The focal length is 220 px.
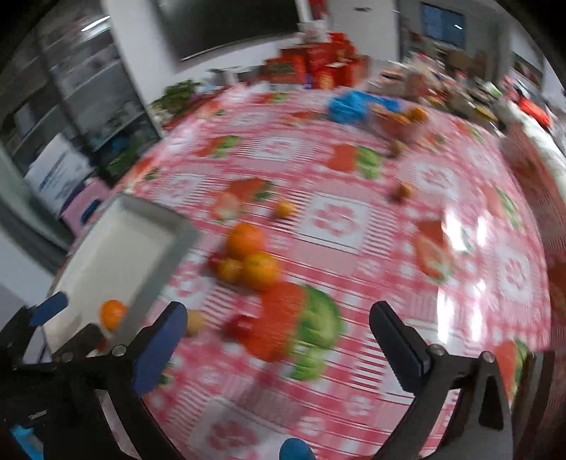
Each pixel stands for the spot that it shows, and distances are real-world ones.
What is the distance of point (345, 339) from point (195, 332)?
13.1 centimetres

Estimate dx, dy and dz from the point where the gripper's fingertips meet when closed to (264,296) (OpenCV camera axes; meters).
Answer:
(-0.014, 0.015, 0.071)

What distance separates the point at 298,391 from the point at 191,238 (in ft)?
0.645

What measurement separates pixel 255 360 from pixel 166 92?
188.9 centimetres

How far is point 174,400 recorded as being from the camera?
0.150m

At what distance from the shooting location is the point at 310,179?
0.280 meters

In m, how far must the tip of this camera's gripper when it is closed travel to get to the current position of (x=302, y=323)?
0.064

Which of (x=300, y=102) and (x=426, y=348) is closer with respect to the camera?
(x=426, y=348)

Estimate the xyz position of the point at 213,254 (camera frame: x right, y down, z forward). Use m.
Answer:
(-0.065, 0.013, 0.218)

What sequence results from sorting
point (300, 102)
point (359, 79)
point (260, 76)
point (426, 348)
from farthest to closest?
point (359, 79) → point (260, 76) → point (300, 102) → point (426, 348)

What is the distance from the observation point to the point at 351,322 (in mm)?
170

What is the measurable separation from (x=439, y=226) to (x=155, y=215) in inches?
14.89

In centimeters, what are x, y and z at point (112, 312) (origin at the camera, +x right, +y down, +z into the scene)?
(-17.7, 7.6, 17.5)

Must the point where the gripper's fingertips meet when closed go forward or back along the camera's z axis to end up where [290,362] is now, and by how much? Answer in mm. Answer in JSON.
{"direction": "forward", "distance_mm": 31}

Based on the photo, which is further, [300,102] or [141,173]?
[300,102]

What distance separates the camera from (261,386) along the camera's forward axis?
15.2 centimetres

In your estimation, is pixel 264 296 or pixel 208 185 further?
pixel 208 185

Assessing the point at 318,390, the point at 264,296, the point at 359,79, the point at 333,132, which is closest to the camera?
the point at 318,390

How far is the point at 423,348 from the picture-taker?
0.204 feet

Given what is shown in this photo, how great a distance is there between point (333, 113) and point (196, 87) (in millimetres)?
1645

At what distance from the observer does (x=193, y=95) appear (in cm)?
138.9

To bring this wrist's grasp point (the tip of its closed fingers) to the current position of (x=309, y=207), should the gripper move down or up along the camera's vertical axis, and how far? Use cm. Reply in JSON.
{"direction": "up", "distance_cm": 7.7}

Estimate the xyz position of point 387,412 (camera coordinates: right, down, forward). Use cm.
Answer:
(8.9, 13.7, 11.7)

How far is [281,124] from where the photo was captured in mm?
392

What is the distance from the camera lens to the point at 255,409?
0.141 m

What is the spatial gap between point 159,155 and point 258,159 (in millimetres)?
228

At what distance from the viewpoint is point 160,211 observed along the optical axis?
0.269m
